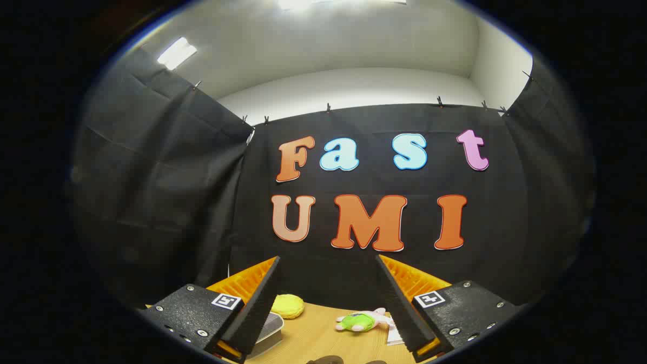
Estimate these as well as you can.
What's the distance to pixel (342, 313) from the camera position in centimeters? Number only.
59.9
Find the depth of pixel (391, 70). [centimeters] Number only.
164.8
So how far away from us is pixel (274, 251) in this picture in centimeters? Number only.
94.1
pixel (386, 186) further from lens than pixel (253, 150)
No
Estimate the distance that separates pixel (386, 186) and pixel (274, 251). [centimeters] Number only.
75.3
